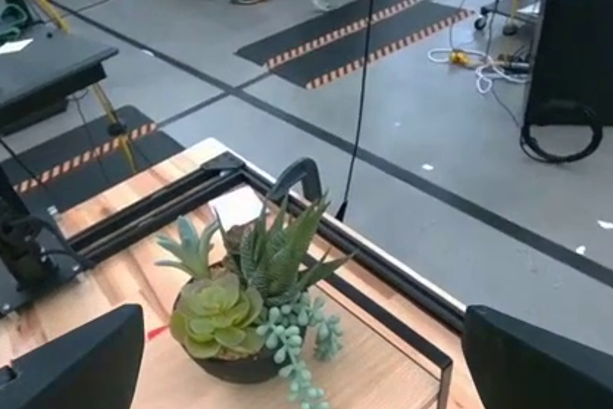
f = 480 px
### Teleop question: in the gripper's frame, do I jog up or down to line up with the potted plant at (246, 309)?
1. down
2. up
1

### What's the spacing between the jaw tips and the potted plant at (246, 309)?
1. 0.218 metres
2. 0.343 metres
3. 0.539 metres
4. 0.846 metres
1

